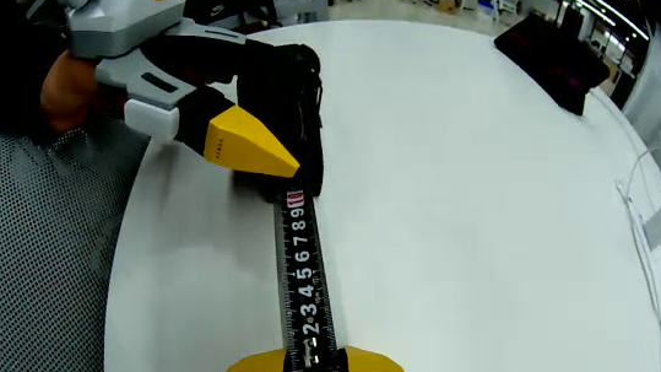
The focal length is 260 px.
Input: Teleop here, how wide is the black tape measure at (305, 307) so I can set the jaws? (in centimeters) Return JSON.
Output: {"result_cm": 2.2}
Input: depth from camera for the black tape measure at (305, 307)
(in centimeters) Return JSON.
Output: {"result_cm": 11.6}
